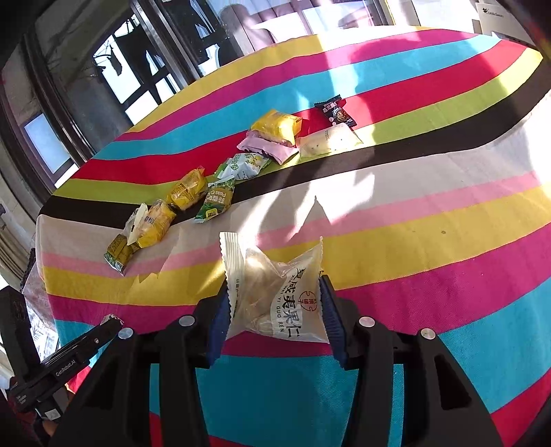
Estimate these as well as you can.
1. For point (x=413, y=261) and the dark packet located at (x=335, y=112), whose distance to the camera is larger?
The dark packet located at (x=335, y=112) lies farther out.
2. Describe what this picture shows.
A black gripper reaches around a clear packet with brownish contents on a brightly striped cloth, with a row of assorted small snack-like packets lying behind it near some windows.
3. Which of these two is further from the camera: the green packet located at (x=120, y=249), point (x=262, y=266)?
The green packet located at (x=120, y=249) is further away.
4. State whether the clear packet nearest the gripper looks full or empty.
full
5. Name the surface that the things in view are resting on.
a colourful striped cloth
